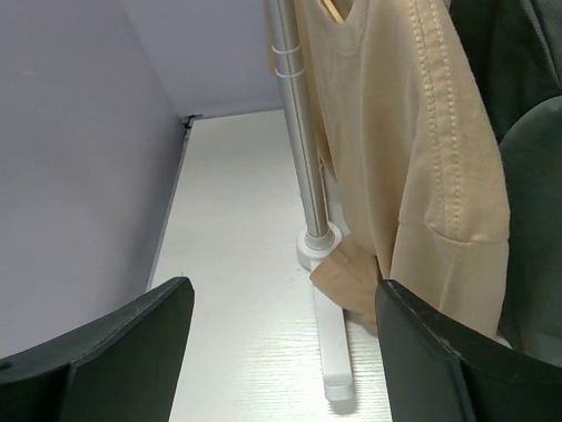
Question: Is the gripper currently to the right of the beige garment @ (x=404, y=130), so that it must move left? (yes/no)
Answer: No

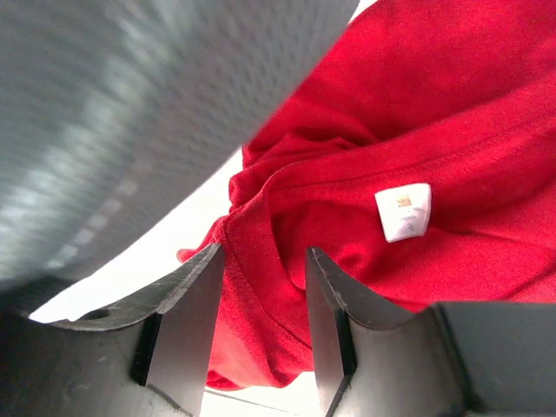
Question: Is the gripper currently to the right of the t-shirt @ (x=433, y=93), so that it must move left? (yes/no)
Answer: No

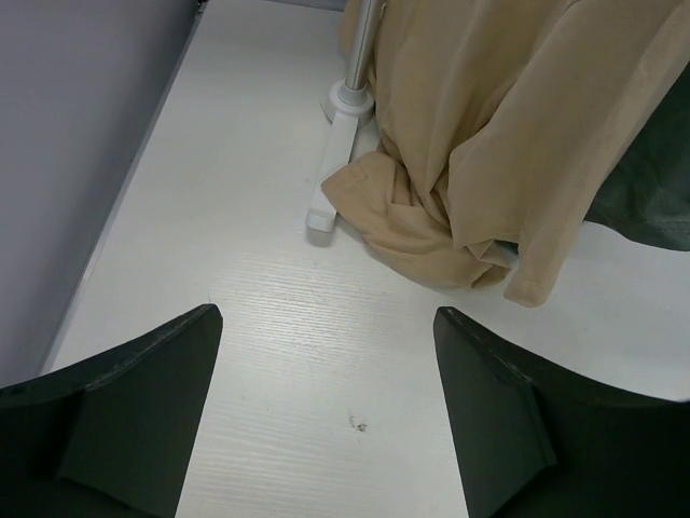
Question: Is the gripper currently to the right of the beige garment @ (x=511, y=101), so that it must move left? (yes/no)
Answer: No

